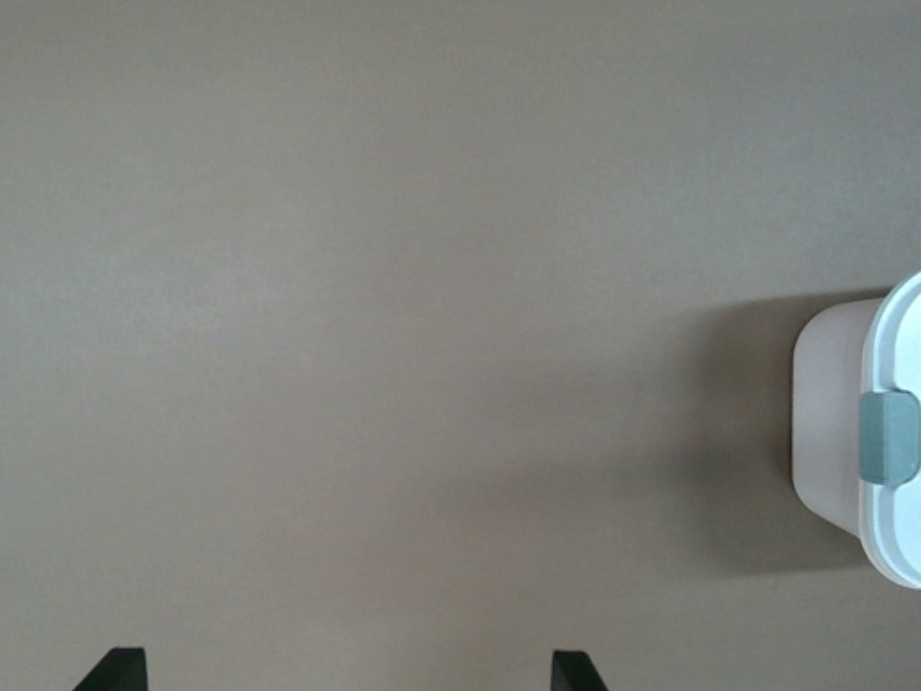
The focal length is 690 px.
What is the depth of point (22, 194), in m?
0.585
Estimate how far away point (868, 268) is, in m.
0.610
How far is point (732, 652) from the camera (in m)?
0.661
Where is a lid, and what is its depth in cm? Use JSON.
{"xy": [907, 355], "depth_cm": 46.9}
